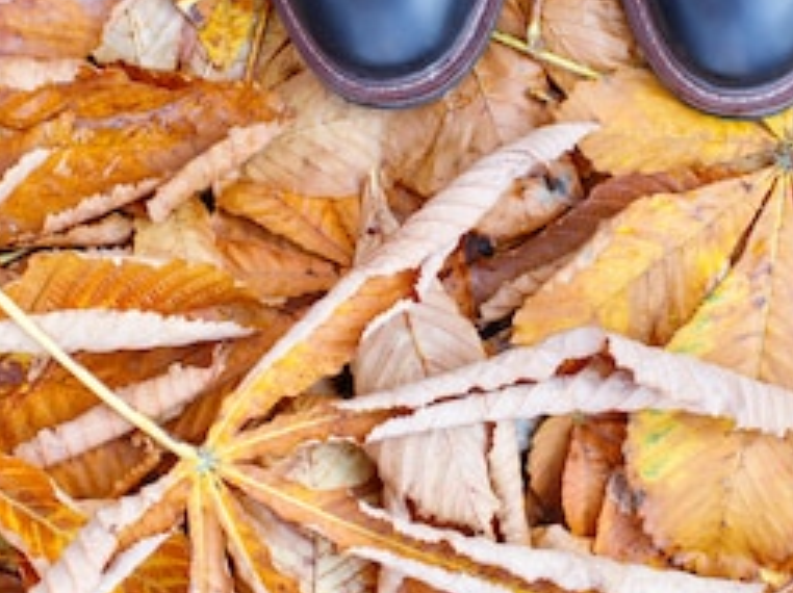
In this image, the depth of the yellow leaf near <728, 463> is roughly 0.859 metres.
The picture puts the point at <10, 357> at a depth of 0.833 metres.
The z-distance from the camera to the point at <482, 463> is 0.855 metres.
The depth at the point at <145, 304> is 0.836 metres.
